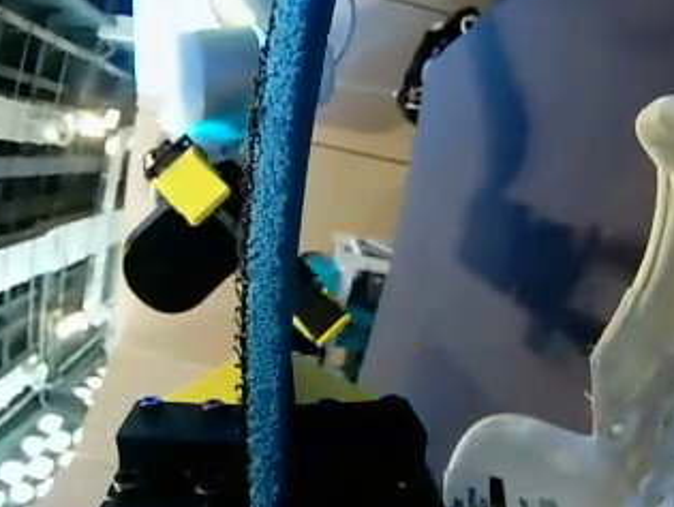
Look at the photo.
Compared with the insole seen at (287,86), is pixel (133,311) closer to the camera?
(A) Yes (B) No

(B) No

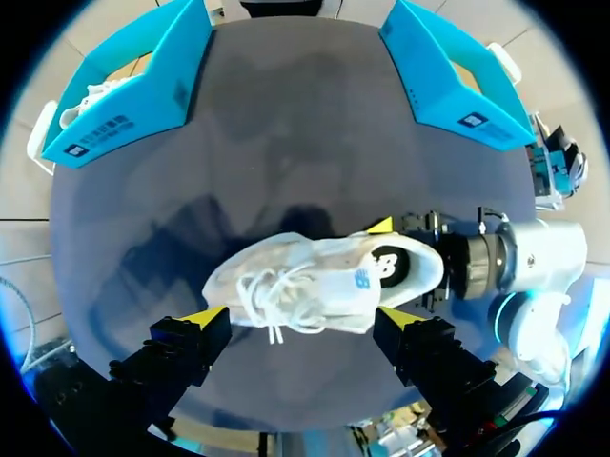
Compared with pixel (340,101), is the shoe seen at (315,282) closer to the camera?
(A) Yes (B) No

(A) Yes

